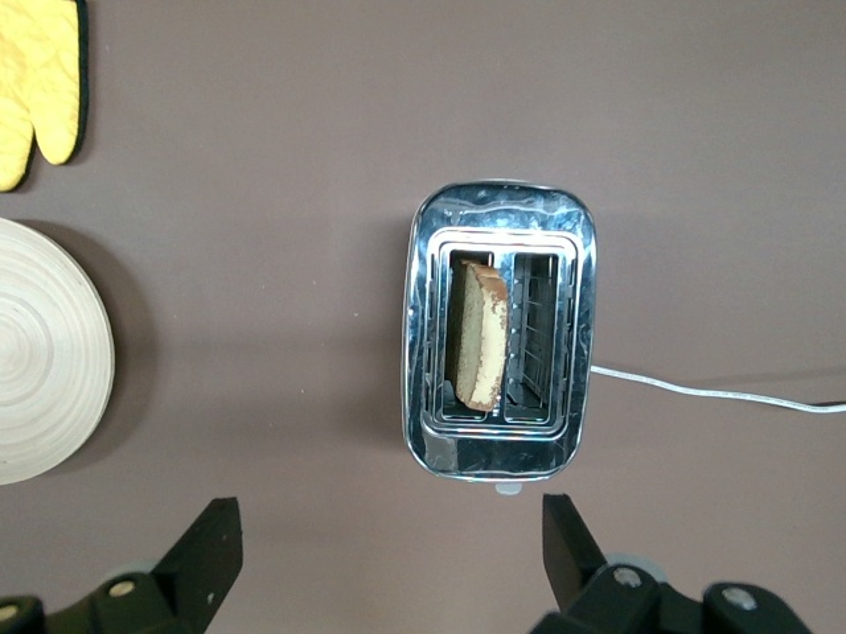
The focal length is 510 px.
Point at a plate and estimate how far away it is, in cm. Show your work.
Location: (40, 352)
Opposite edges: (57, 243), (57, 464)
Size in pixels = 464 - 243 = 221 px
True size ≈ 25.2 cm
Distance from the camera = focal length * true size / size in pixels = 510 * 25.2 / 221 = 58.2 cm
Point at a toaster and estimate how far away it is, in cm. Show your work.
Location: (501, 436)
Opposite edges: (492, 481), (503, 180)
Size in pixels = sqrt((503 - 492)^2 + (481 - 180)^2) = 301 px
True size ≈ 24.5 cm
Distance from the camera = focal length * true size / size in pixels = 510 * 24.5 / 301 = 41.5 cm
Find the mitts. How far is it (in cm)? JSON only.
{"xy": [40, 79], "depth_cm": 54.6}
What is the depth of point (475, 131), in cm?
56.9
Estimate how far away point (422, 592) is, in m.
0.619
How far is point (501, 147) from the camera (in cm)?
57.0
